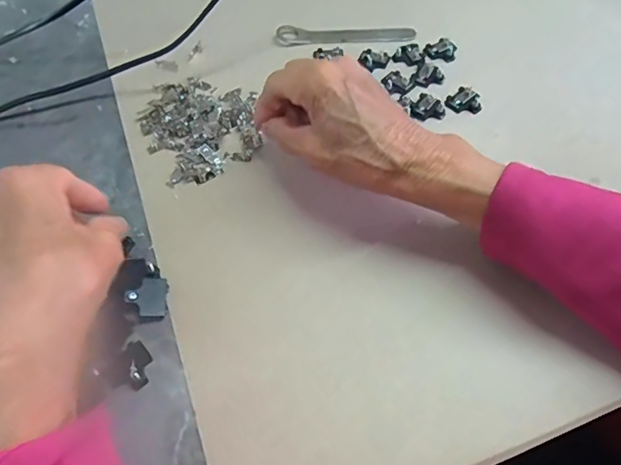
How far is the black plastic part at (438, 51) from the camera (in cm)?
40.6
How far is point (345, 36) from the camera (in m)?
0.424
